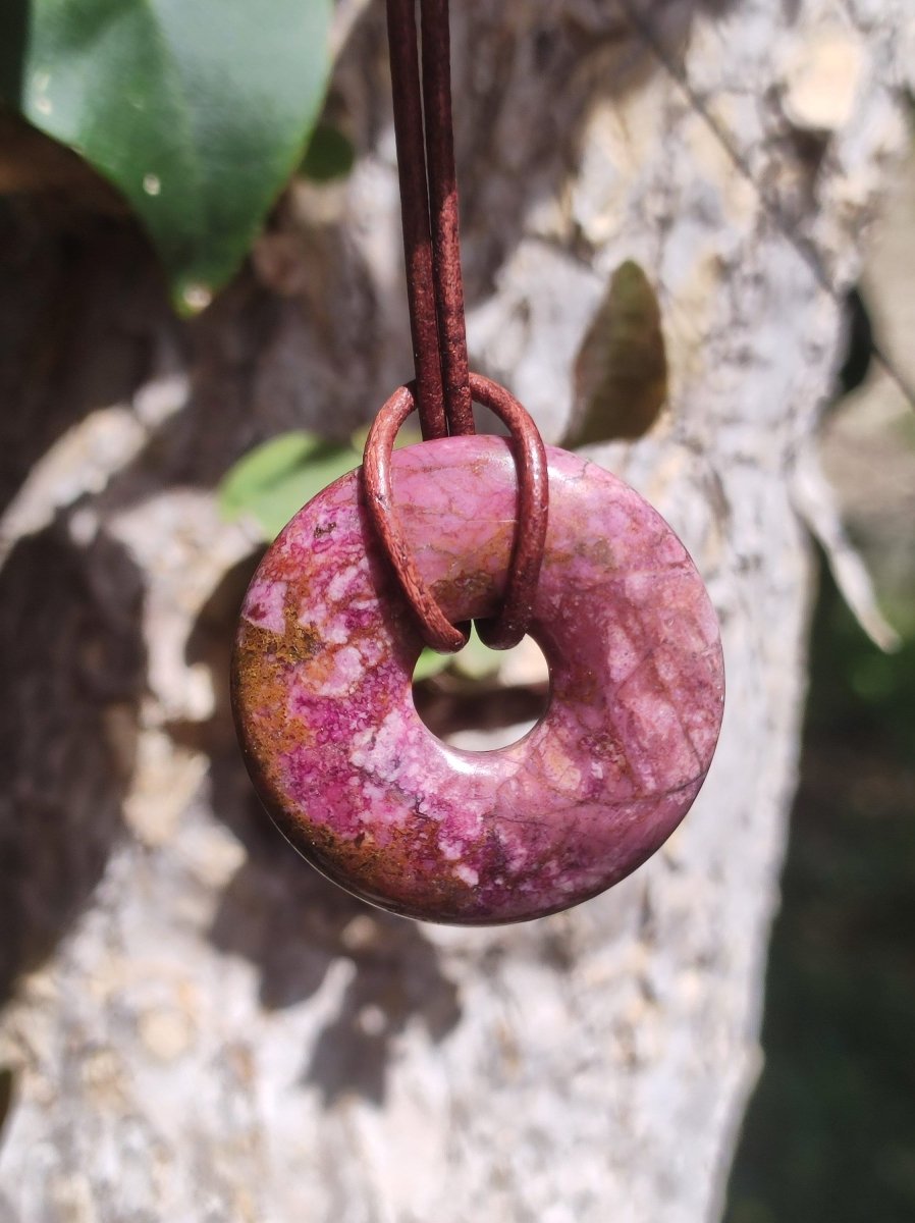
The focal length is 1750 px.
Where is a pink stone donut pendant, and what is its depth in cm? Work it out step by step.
Pixel: (438, 789)
Opposite edges: (236, 711), (720, 668)
Span in the image = sqrt((720 - 236)^2 + (711 - 668)^2) = 486 px
Physical span ≈ 4.0 cm
Distance from the camera = focal length * physical span / span in the image = 1750 * 4.0 / 486 = 14.4 cm
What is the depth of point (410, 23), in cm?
14.3
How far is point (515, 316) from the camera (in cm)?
19.3
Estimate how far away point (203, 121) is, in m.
0.16
